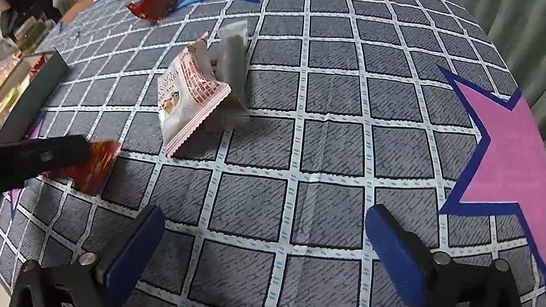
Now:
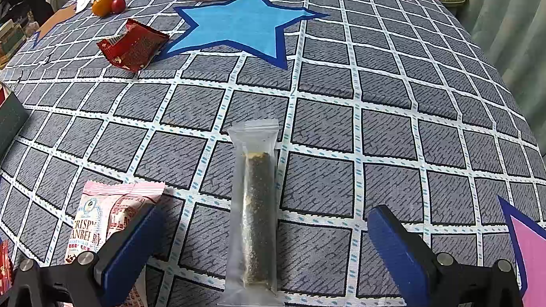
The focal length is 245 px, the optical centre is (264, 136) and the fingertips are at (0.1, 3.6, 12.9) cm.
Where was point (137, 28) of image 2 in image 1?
out of view
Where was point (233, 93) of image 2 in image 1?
[223, 19]
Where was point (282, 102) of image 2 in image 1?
[255, 19]
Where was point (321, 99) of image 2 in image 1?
[281, 14]
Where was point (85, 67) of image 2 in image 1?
[114, 29]
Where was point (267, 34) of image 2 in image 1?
out of view
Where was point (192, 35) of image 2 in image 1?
out of view
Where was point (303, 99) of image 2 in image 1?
[269, 15]
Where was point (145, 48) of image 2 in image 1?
[161, 6]
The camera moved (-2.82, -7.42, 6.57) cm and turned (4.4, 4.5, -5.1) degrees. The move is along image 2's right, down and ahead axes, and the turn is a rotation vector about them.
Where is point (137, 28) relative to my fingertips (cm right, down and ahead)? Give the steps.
In image 1: out of view, so can't triangulate
Depth by eye ≈ 17.4 cm
Right of the camera ≈ -10.8 cm
Down from the camera ≈ -9.2 cm
From the fingertips = (right, down, depth) − fingertips = (-10.8, -9.2, 17.4) − (0.1, 3.6, 12.9) = (-10.9, -12.8, 4.5) cm
Is that point where the fingertips would close? no
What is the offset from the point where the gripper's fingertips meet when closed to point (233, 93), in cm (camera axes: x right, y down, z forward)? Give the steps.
In image 1: (223, 19)
Lens distortion: too large to triangulate
Depth by eye ≈ 16.0 cm
Right of the camera = (x − centre x) × depth / focal length = (233 − 264) × 16.0 / 245 = -2.0 cm
Down from the camera = (y − centre y) × depth / focal length = (93 − 136) × 16.0 / 245 = -2.8 cm
From the fingertips = (right, down, depth) − fingertips = (-2.0, -2.8, 16.0) − (0.1, 3.6, 12.9) = (-2.1, -6.4, 3.1) cm
Is that point where the fingertips would close? no
